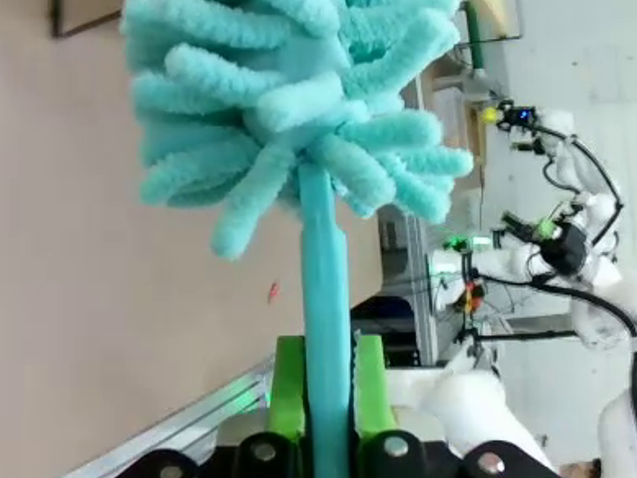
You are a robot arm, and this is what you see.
How much farther into the scene does point 616,295 lie than the teal duster near 275,9? Reply in plain English.
Subtracting the depth of the teal duster near 275,9 from that of point 616,295 gives 0.92 m.
Has point 120,414 got more than 0.8 m of space between it and the camera?
no
Need the farther of point 457,228 and point 54,252 from the camera. Reply in plain English.
Out of point 457,228 and point 54,252, the one further from the camera is point 457,228.
Is point 588,221 more distant from the camera than 0.44 m?
yes
